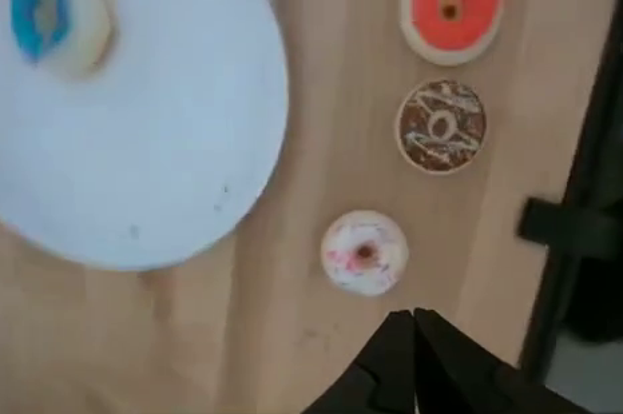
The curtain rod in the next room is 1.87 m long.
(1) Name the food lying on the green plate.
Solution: The plate is white; it holds a donut.
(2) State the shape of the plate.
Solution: Round
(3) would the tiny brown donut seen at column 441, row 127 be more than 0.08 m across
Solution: No.
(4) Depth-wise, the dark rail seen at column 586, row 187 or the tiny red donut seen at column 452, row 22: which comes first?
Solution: tiny red donut
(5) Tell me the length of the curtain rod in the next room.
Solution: The curtain rod in the next room is 1.87 m long.
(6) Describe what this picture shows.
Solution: Small toy-like donuts with different toppings sit on a wooden surface beside a pale plate holding a blue-topped one, with a dark gripper at the bottom edge.
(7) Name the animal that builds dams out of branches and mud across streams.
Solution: The beaver builds dams across streams.
